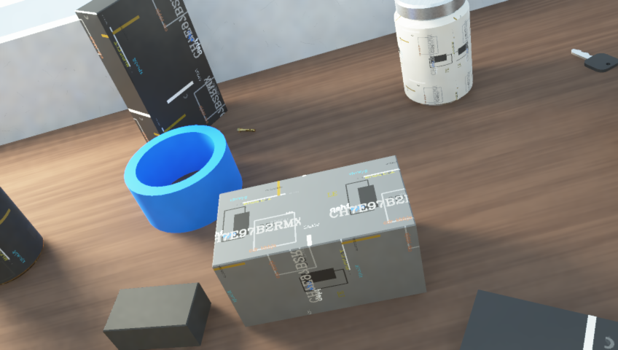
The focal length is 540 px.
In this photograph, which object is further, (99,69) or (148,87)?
(99,69)

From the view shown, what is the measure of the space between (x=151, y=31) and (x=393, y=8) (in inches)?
11.46

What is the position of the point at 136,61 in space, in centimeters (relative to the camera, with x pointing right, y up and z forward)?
(-16.4, 10.8, 51.4)

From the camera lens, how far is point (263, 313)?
38.4 cm

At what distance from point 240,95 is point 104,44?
0.183 meters

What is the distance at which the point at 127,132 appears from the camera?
0.643 metres

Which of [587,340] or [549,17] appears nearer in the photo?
[587,340]

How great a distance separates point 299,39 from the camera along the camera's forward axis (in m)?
0.658

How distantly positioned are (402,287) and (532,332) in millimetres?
87

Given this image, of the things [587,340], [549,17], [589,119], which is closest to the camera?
[587,340]

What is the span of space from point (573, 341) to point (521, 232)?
0.100 metres

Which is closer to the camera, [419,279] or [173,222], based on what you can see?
[419,279]

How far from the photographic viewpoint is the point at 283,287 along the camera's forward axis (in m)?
0.367

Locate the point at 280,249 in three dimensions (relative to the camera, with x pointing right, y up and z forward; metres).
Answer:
(-0.018, -0.048, 0.345)

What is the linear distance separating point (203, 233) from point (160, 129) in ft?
0.453

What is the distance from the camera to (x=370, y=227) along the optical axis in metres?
0.342

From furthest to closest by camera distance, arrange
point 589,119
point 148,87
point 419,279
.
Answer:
1. point 148,87
2. point 589,119
3. point 419,279

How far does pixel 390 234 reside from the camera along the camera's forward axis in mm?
339

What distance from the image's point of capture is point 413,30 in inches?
19.09

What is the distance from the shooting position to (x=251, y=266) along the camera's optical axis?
0.351m

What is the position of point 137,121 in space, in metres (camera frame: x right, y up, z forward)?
(-0.181, 0.056, 0.568)

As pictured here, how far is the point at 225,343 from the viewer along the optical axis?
1.273 feet

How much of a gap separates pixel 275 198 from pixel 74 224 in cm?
25.9
